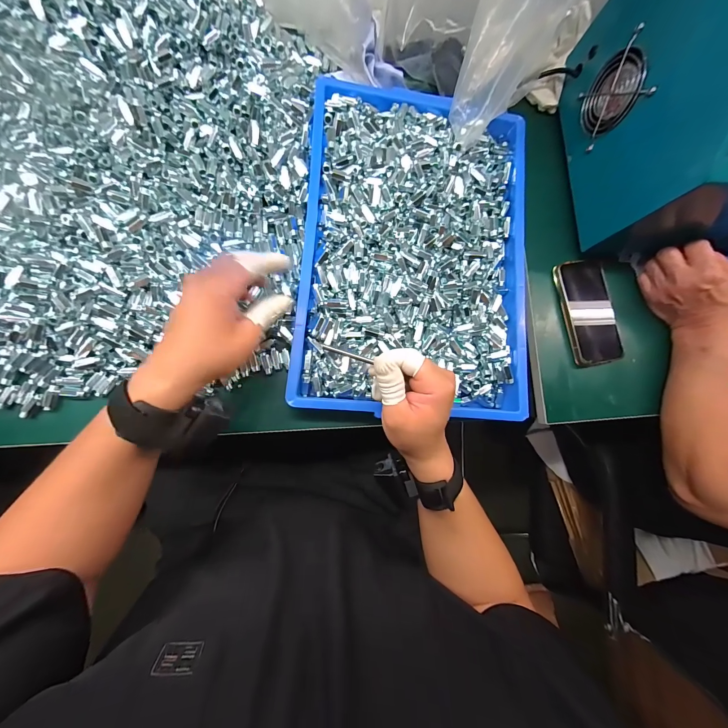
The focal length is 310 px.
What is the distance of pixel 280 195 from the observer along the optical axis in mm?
406

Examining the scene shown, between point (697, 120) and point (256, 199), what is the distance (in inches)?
19.16

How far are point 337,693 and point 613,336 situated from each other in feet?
1.74

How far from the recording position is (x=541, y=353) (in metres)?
0.45

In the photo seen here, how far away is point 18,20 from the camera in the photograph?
369 millimetres

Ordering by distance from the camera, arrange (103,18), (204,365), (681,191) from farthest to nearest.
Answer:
1. (103,18)
2. (681,191)
3. (204,365)

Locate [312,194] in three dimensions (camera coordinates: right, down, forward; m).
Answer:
(-0.063, -0.208, 0.385)

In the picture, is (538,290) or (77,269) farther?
(538,290)

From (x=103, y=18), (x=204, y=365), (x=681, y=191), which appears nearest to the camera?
(x=204, y=365)

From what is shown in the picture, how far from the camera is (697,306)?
0.44m

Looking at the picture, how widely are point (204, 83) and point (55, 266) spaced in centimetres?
29.7

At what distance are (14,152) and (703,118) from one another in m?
0.74

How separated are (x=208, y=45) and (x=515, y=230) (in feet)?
1.51

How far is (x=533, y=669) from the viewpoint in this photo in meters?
0.24

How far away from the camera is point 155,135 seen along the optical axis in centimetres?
39.6

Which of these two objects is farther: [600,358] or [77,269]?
[600,358]

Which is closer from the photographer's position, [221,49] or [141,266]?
[141,266]

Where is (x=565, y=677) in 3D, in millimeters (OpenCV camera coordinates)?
(152, 236, 237)

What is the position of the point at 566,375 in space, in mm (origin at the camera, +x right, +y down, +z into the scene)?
(294, 17, 456)

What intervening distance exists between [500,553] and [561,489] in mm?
515

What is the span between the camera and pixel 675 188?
1.130ft

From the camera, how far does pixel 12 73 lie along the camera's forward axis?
0.37 metres

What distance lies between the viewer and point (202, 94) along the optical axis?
410 mm
